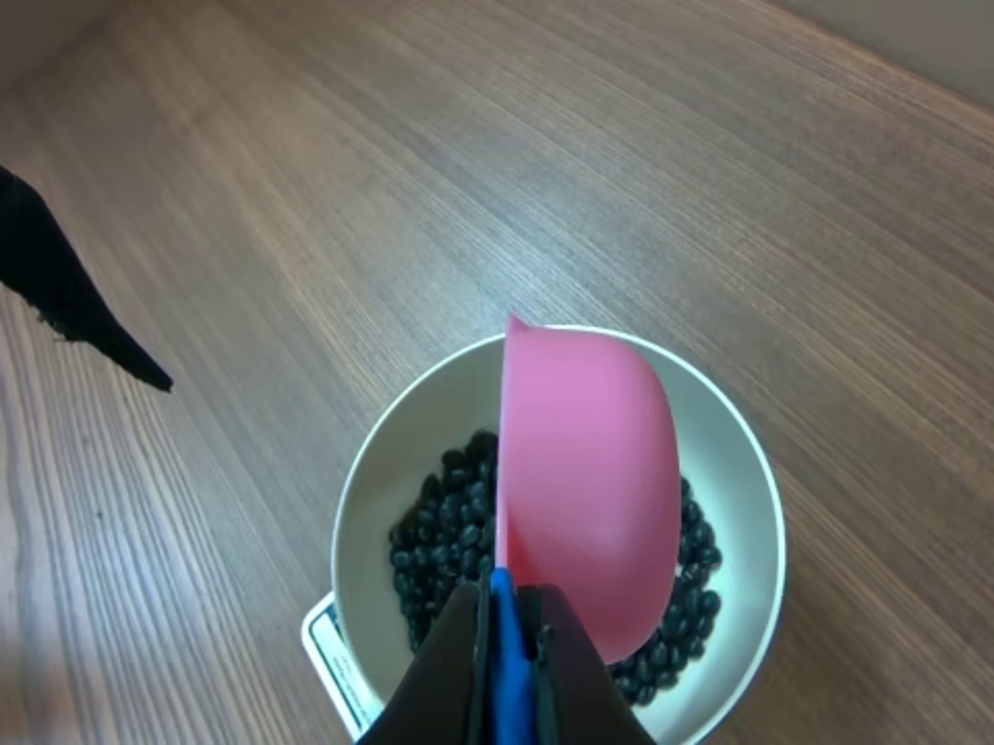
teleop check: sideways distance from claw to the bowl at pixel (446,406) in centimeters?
left by 3.0 cm
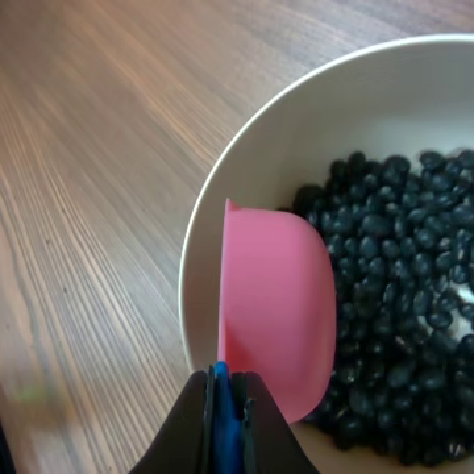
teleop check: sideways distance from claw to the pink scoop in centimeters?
right by 1.4 cm
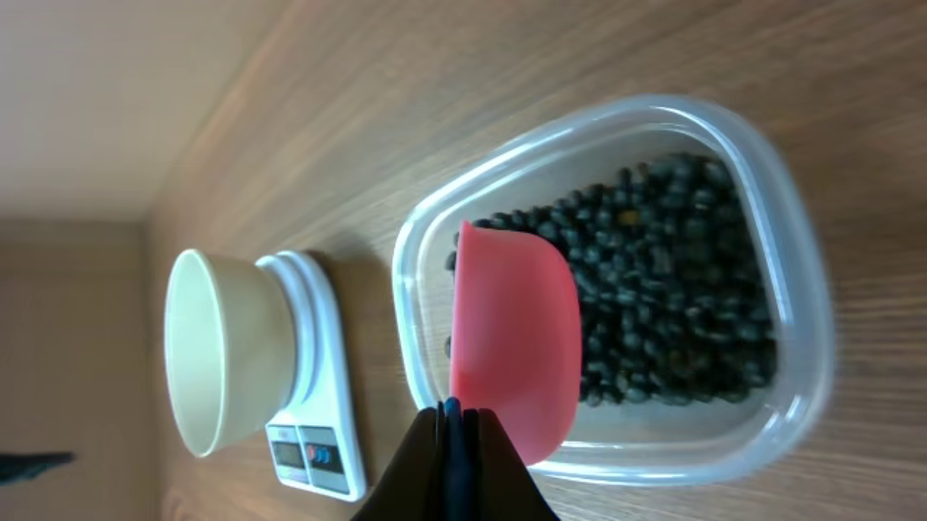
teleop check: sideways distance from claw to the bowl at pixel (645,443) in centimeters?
right by 8.5 cm
